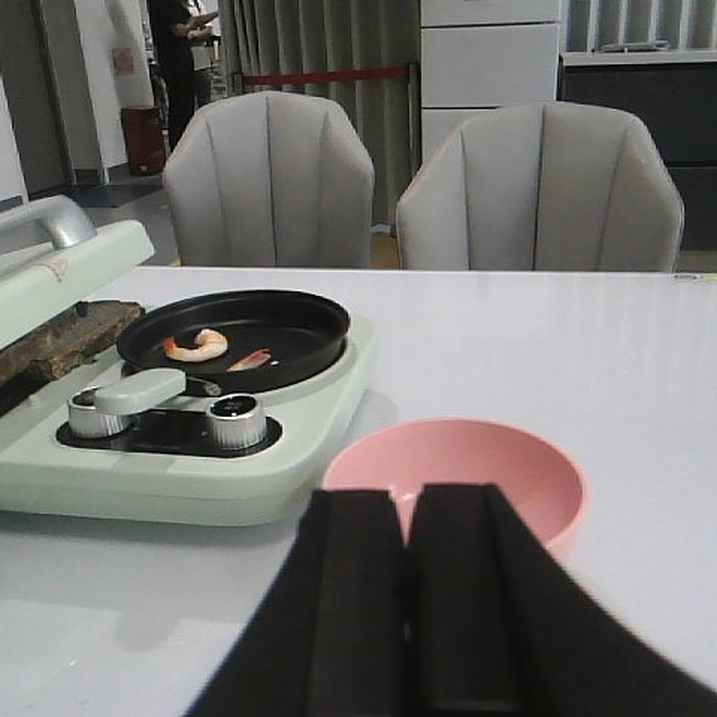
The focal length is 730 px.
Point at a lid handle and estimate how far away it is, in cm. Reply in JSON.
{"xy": [59, 215], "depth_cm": 51.6}
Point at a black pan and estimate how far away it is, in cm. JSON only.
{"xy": [300, 327], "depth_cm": 58.5}
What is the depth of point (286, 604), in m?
0.084
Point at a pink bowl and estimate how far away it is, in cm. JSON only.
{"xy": [411, 454], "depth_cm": 43.9}
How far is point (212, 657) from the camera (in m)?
0.350
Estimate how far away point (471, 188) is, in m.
1.330
